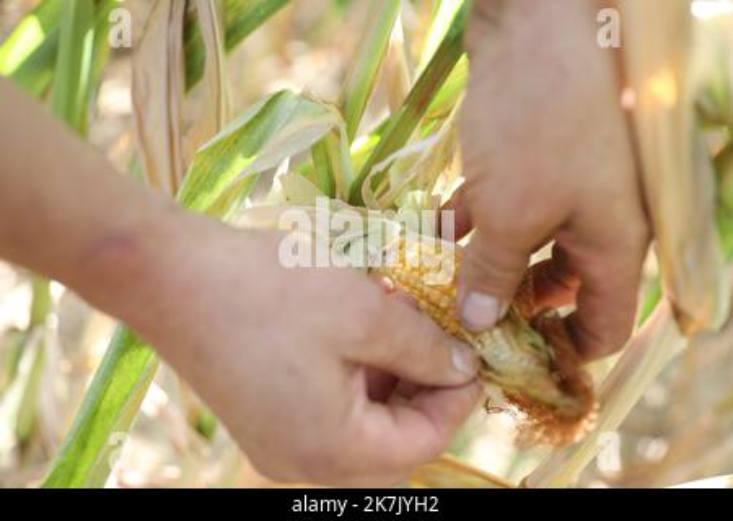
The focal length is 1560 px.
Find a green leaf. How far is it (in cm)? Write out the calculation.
Location: (207, 196)
Edge pixels: (61, 485), (289, 91)
Size in the image = sqrt((289 - 61)**2 + (485 - 91)**2) = 455 px
Actual size ~ 23.8 cm
Depth = focal length * actual size / size in the image = 1560 * 23.8 / 455 = 81.6 cm
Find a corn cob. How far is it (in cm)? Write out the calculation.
Location: (505, 345)
Edge pixels: (398, 243), (588, 427)
Size in the image = sqrt((588 - 398)**2 + (427 - 243)**2) = 264 px
Actual size ~ 12.6 cm
Depth = focal length * actual size / size in the image = 1560 * 12.6 / 264 = 74.5 cm
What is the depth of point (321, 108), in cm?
80.3
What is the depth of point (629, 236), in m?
0.698
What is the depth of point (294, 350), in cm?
67.2
